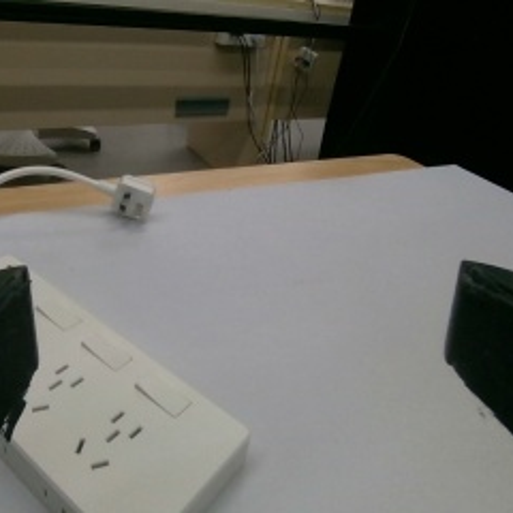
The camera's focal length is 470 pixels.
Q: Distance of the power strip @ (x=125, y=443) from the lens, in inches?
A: It's 8.7 in away.
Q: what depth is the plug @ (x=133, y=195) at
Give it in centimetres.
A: 42.6 cm.
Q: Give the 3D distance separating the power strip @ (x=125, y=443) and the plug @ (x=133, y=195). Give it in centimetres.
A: Estimated: 25.2 cm.
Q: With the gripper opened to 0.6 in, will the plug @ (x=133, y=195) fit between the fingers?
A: No
